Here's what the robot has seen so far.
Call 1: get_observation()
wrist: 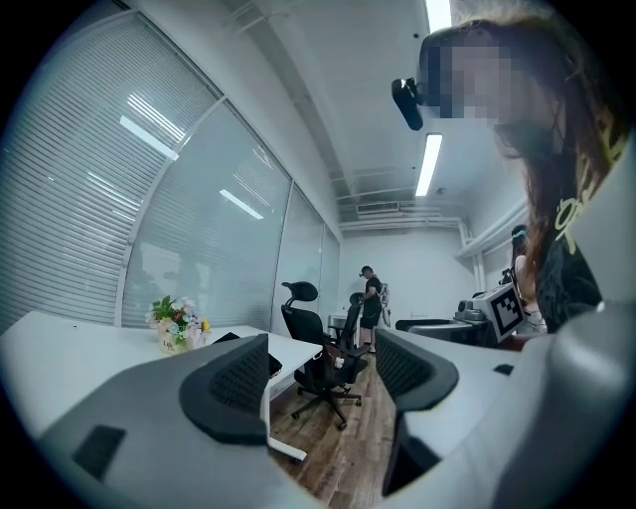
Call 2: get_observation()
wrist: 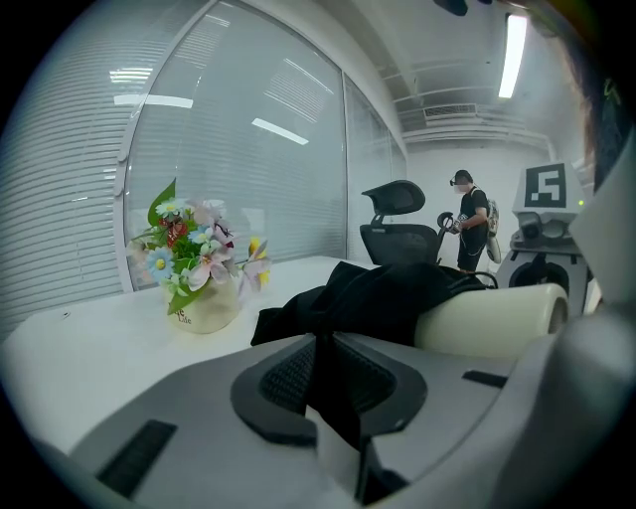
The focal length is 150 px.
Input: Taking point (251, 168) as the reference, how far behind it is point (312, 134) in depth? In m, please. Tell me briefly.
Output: Roughly 0.2m.
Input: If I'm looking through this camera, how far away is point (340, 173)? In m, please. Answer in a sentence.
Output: It's roughly 0.9m from the lens.
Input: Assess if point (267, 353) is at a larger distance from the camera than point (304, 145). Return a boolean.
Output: false
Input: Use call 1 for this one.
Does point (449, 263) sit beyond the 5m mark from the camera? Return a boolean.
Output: false
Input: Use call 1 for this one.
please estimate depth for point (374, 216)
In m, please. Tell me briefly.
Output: Estimated at 3.2m.
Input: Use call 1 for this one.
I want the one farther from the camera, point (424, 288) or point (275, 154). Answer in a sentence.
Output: I think point (424, 288).
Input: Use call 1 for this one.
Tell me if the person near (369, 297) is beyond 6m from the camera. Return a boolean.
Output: false
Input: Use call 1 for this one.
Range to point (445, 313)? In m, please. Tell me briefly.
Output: 2.5m from the camera.
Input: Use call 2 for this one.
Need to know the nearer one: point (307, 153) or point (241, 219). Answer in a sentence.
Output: Point (241, 219) is nearer.
